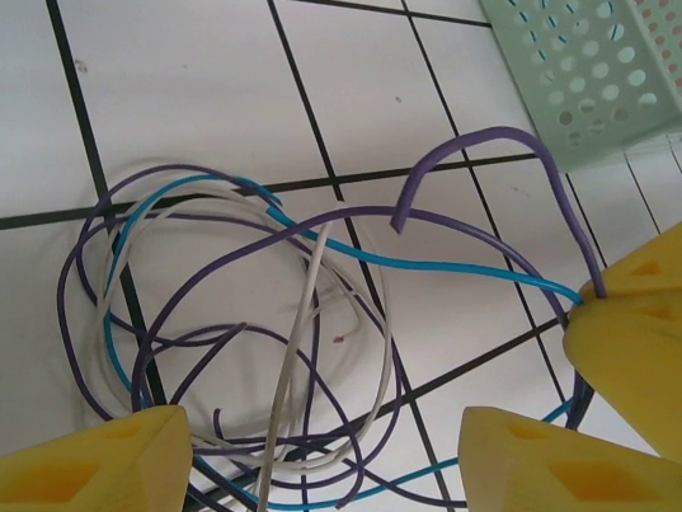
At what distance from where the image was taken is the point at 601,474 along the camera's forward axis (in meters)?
0.073

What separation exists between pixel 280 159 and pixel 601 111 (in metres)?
0.207

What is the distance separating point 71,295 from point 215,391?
0.056 m

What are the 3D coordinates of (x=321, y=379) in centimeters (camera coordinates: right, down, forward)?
(-0.7, 4.7, 19.3)

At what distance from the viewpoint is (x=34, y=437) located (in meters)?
0.137

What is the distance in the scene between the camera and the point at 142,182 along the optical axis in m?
0.177

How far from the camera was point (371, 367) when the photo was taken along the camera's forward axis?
209mm

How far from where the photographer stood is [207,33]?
213 mm

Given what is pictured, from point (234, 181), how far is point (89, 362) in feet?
0.279

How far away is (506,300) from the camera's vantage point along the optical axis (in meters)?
0.272

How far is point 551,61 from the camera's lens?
1.049ft

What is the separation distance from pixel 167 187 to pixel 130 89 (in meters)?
0.043

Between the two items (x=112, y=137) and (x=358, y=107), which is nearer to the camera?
(x=112, y=137)

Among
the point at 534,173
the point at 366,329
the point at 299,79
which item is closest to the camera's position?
the point at 366,329

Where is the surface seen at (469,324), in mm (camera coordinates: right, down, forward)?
(63, 34, 250)

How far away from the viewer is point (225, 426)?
0.168 meters

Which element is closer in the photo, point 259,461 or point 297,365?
point 259,461
